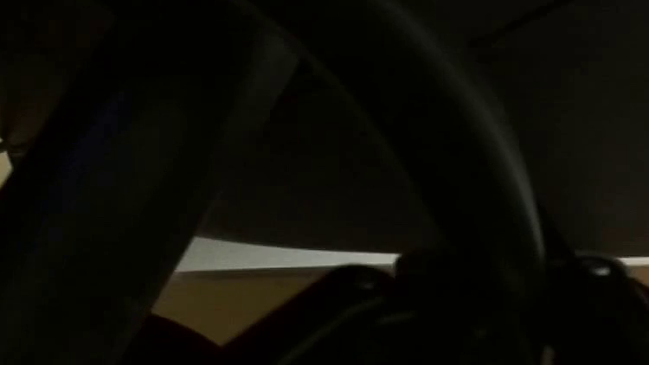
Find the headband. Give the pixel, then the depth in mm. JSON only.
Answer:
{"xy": [425, 105], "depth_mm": 103}

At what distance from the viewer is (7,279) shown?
13.4 cm

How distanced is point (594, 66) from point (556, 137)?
51 millimetres

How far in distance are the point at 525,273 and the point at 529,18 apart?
5.19 inches

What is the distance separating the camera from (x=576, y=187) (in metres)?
0.327

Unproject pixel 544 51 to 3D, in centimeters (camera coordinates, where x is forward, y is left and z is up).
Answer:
(23.8, -8.5, 5.1)

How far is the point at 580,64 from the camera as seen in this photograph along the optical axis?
0.798 ft

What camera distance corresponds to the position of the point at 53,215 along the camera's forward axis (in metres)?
0.139

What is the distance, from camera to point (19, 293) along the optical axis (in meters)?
0.133

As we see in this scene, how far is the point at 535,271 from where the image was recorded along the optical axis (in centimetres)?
12.1

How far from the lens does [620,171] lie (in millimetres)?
311

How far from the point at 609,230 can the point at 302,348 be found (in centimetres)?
32.1

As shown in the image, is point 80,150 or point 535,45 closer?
point 80,150

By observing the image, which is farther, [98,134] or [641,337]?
[98,134]

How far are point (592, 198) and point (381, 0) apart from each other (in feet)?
0.922

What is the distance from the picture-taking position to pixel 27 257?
13.6 centimetres

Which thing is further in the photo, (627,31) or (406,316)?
(627,31)

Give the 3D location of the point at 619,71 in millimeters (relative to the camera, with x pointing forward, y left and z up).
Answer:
(247, -119, 45)
